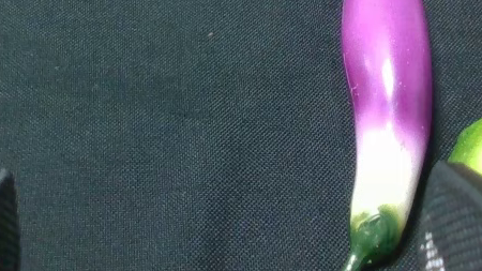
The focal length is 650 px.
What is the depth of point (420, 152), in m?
0.349
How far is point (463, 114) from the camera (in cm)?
38.7
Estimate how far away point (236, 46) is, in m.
0.416
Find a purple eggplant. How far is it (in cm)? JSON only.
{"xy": [386, 41], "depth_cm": 36.9}
